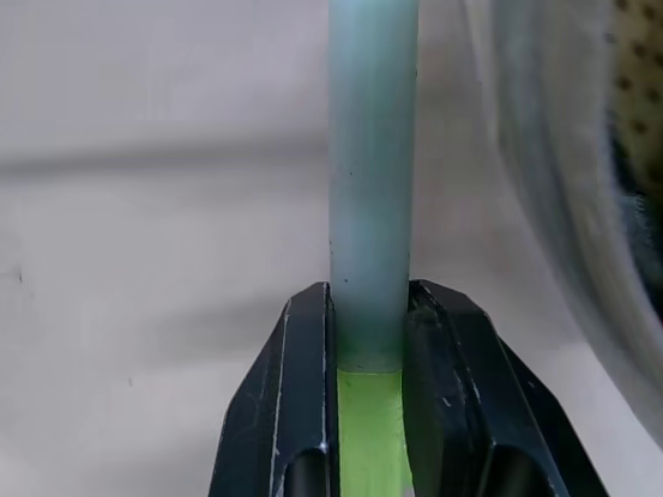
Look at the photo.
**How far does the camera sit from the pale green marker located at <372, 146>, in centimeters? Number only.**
7.6

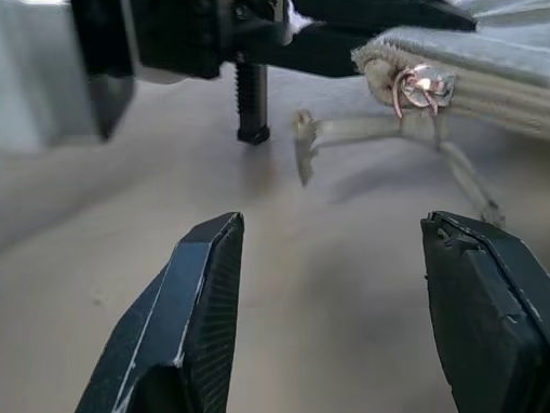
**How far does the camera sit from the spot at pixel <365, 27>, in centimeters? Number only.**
12.3

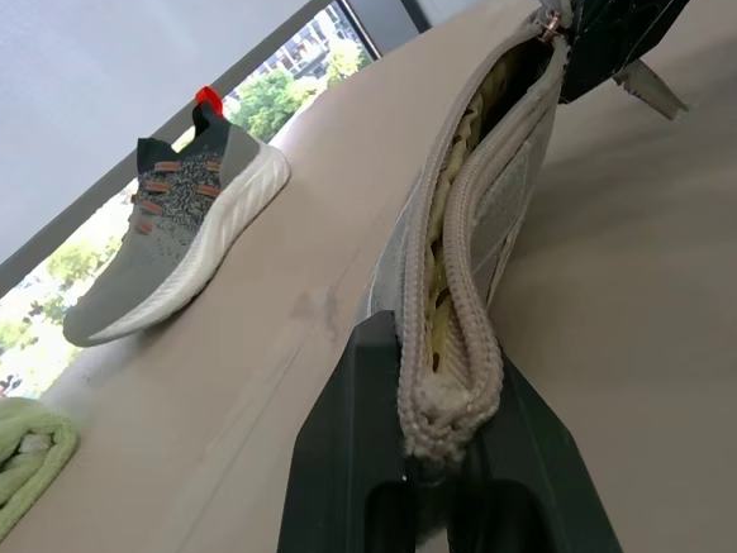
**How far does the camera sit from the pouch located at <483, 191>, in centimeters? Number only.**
9.5

